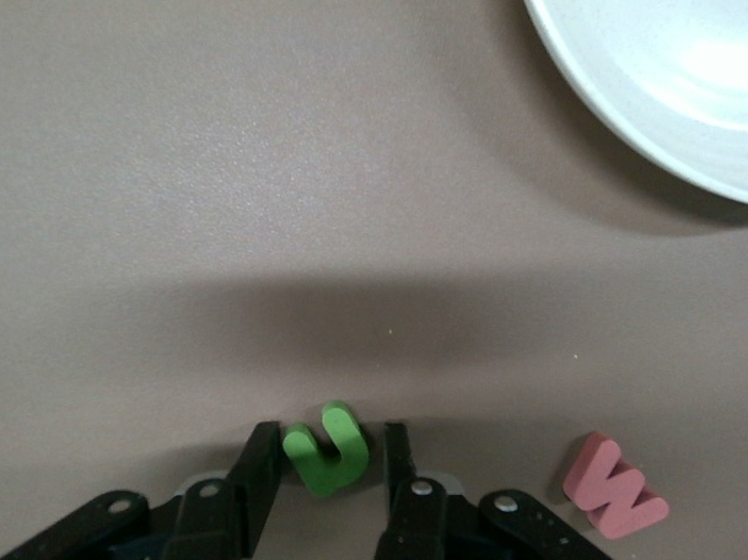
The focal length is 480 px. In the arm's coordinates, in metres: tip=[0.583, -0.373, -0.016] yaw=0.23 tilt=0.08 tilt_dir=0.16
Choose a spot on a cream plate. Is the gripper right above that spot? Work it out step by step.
Cream plate: pixel (647, 43)
Spot straight below the gripper: (328, 450)
Offset right in the image ≈ 0.106 m
Offset up in the image ≈ 0.134 m
Image right, in the arm's axes = (cos(yaw), sin(yaw)) = (cos(0.23), sin(0.23)) = (0.974, 0.228)
Image up, in the arm's axes = (-sin(yaw), cos(yaw)) = (-0.228, 0.974)
Move = offset right * image right + offset up * image up = 0.106 * (0.974, 0.228) + 0.134 * (-0.228, 0.974) = (0.073, 0.155) m
Target = tip + move = (0.583, -0.373) + (0.073, 0.155) = (0.656, -0.218) m
Length of the move = sqrt(0.073^2 + 0.155^2) = 0.171 m
Lined up (within 0.02 m)? 0.171 >= 0.02, so no
